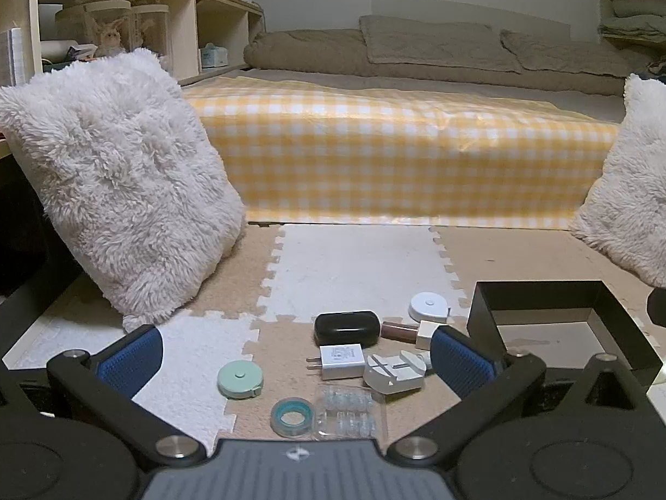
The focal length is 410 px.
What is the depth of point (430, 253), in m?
0.67
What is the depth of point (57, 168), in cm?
40.2
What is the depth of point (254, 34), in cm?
180.9
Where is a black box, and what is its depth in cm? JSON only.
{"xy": [561, 321], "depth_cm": 45.8}
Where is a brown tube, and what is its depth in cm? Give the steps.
Location: (407, 334)
Endpoints: (380, 329), (417, 334)
Size in the image = √((417 − 380)² + (334 − 329)²) = 37 px
Actual size ≈ 4.5 cm
Depth = focal length × actual size ÷ size in the image = 410 × 4.5 ÷ 37 = 49.9 cm
